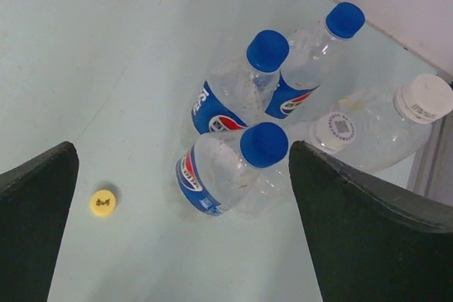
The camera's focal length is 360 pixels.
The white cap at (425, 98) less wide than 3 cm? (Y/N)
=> N
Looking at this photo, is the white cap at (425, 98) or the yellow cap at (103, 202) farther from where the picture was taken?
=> The yellow cap
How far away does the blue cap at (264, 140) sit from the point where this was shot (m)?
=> 0.227 m
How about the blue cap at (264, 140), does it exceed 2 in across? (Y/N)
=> N
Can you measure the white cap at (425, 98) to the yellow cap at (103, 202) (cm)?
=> 33.7 cm
